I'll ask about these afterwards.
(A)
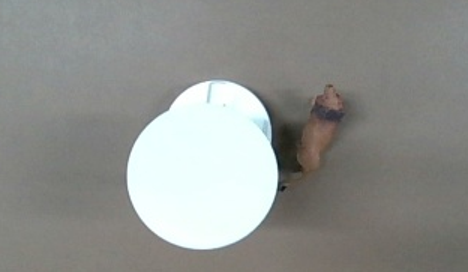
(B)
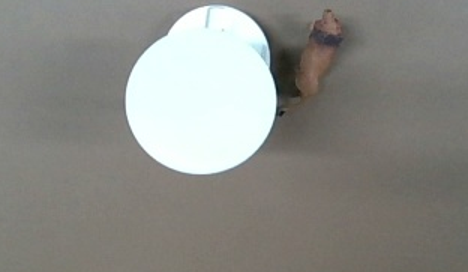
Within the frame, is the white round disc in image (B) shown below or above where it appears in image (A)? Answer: above
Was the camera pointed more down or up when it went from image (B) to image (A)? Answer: up
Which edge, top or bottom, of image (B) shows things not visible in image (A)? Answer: bottom
